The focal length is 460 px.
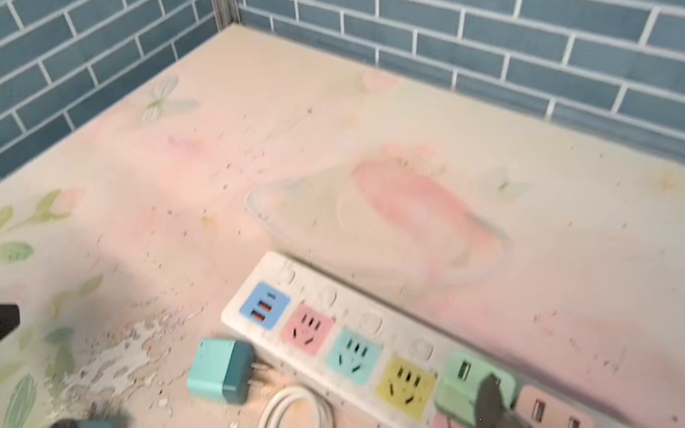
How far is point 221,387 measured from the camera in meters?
0.369

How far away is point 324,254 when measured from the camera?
483 millimetres

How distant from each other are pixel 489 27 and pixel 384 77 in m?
0.153

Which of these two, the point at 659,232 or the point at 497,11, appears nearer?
the point at 659,232

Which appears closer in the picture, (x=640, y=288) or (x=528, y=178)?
(x=640, y=288)

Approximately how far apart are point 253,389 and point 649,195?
0.429 meters

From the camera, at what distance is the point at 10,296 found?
45.1 centimetres

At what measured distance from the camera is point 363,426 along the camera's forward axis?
0.382 m

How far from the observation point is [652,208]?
50.8 cm

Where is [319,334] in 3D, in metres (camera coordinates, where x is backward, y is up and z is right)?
(-0.396, -0.091, -0.023)

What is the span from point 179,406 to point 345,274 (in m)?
0.186

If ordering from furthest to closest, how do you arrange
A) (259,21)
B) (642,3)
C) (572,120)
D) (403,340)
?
(259,21)
(572,120)
(642,3)
(403,340)

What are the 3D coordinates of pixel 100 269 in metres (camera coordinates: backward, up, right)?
(-0.472, -0.055, -0.262)

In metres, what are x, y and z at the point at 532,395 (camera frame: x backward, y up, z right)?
(-0.348, -0.111, 0.123)

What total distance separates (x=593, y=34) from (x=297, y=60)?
15.20 inches

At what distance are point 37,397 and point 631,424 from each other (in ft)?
1.552

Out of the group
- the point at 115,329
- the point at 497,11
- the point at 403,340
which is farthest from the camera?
the point at 497,11

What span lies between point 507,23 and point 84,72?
0.586 m

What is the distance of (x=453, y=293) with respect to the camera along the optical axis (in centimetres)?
45.4

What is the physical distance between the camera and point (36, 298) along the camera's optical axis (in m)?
0.449

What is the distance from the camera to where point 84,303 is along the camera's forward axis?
44.7cm

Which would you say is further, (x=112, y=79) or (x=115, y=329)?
(x=112, y=79)

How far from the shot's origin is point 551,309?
1.458ft
